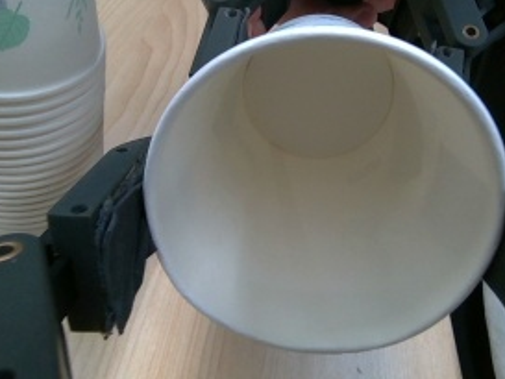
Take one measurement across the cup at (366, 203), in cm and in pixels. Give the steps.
Actual size ≈ 7.1 cm
Endpoints: (158, 127), (493, 250)
Size in the image = √((493 − 158)² + (250 − 127)²) = 357 px
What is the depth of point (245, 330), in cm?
8.8
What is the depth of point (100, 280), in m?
0.074
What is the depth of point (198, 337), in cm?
19.8
